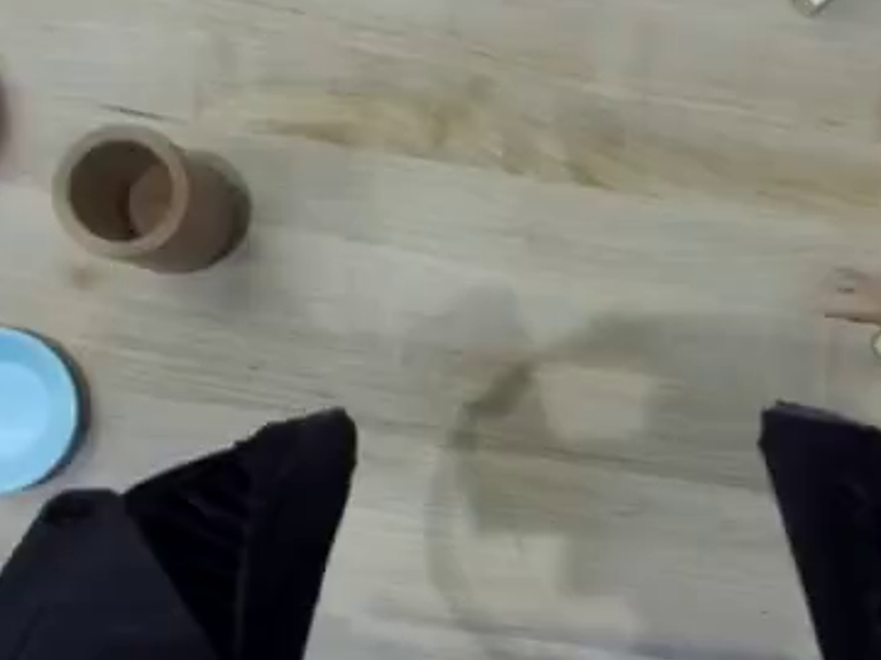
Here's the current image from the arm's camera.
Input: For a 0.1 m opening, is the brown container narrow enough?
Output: Yes
